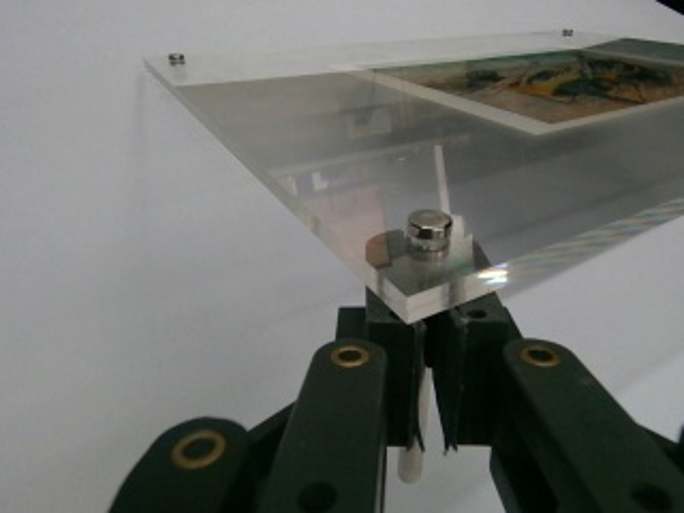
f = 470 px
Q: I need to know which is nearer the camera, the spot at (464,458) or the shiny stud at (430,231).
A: The shiny stud at (430,231).
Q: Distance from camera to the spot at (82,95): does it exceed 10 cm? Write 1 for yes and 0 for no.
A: 1
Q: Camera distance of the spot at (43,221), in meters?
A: 0.179 m.
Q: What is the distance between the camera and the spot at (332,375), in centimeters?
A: 6.8 cm.
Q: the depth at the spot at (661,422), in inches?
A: 6.1 in.
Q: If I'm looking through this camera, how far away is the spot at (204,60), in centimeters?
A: 26.9 cm.
